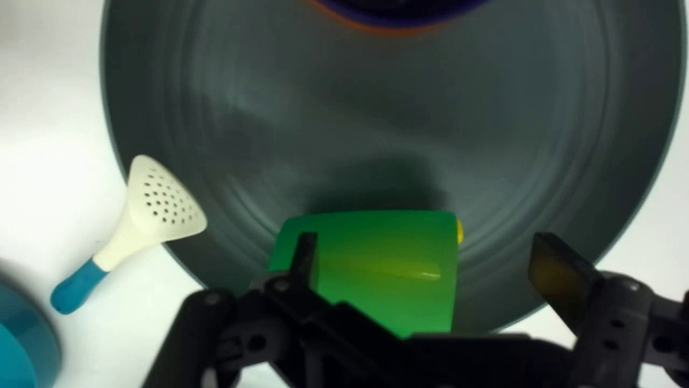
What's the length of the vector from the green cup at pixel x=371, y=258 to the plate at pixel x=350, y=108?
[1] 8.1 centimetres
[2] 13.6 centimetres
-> 1
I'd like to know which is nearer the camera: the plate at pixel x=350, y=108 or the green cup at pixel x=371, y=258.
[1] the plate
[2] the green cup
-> 2
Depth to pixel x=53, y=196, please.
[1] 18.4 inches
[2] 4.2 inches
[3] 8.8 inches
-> 3
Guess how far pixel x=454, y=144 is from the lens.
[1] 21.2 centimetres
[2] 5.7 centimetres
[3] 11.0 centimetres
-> 1
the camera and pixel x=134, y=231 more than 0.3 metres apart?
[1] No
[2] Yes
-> 1
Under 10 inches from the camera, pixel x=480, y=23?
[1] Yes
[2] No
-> 1
